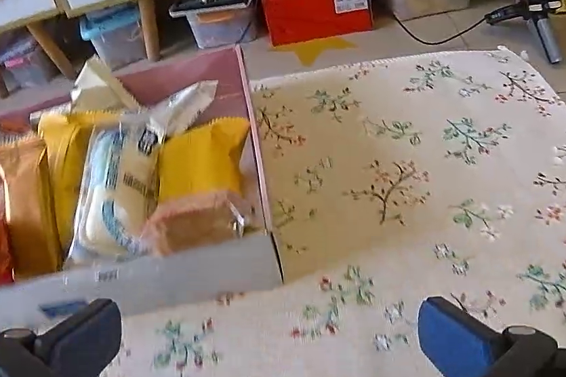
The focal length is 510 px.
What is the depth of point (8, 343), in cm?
8.3
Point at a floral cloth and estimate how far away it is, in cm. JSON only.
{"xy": [433, 174], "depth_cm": 30.7}
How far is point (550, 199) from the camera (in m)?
0.273
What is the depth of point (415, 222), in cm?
28.4
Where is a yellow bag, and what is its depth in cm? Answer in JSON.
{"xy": [199, 162], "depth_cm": 29.0}
